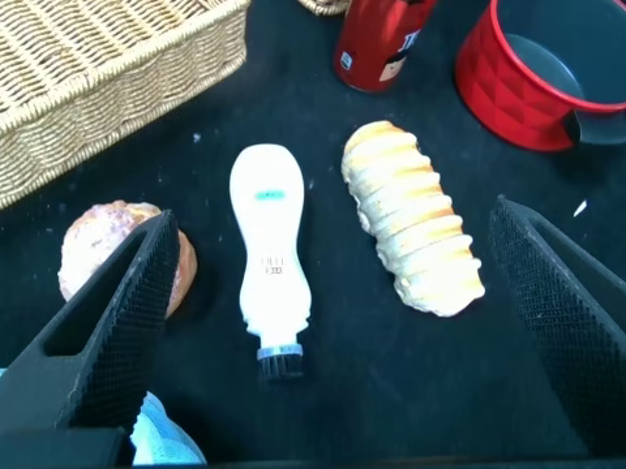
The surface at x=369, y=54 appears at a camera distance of 32.4 centimetres.
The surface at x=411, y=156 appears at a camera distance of 30.1 centimetres.
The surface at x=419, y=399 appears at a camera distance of 27.0 centimetres.
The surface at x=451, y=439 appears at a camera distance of 26.4 centimetres.
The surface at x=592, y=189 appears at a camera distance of 37.0 centimetres.
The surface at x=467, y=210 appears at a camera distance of 33.4 centimetres.
